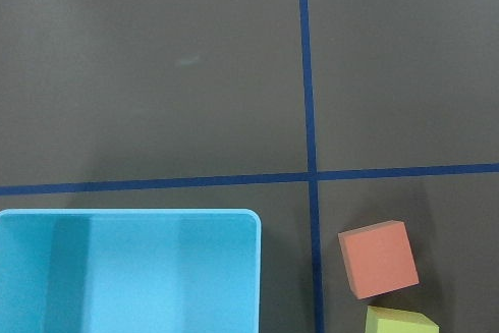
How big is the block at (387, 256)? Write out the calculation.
Physical size ≈ 6.8 cm
Edges: (345, 267), (411, 250)
Size in pixels = √((411 − 345)² + (267 − 250)²) = 68 px
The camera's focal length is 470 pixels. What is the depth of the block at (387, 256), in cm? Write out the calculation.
Distance from the camera = focal length × physical size ÷ size in pixels = 470 × 6.8 ÷ 68 = 47.0 cm
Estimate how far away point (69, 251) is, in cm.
51.9
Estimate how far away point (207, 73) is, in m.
0.57
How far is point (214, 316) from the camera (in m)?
0.51
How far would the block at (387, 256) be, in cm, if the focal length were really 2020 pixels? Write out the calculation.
Distance from the camera = focal length × physical size ÷ size in pixels = 2020 × 6.8 ÷ 68 = 202.0 cm
